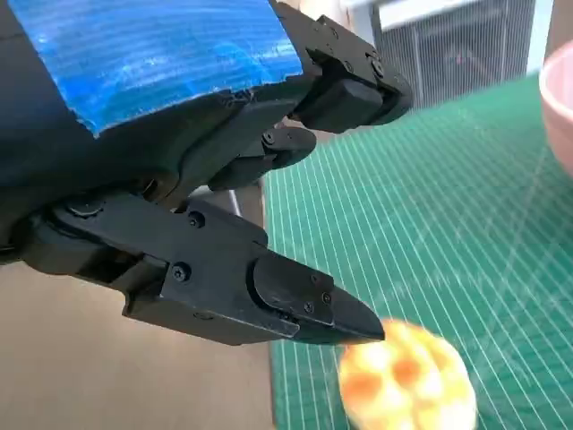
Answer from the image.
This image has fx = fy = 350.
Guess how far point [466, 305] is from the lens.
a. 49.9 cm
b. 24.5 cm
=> b
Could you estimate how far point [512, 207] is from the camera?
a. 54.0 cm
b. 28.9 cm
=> b
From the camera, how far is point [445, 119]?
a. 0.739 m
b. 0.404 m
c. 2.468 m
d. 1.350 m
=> b
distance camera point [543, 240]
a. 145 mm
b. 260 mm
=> b
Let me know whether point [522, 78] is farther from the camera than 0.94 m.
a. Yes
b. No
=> b
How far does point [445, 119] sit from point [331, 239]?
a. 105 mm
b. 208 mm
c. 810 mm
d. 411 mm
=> b
